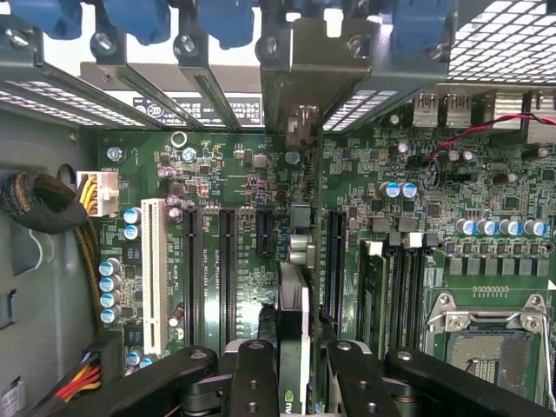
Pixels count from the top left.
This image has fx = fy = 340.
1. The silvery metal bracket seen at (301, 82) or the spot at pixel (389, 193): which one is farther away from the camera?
The spot at pixel (389, 193) is the more distant one.
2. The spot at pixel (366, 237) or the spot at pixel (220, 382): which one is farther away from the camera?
The spot at pixel (366, 237) is the more distant one.
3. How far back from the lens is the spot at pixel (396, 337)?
It's 203 millimeters away.
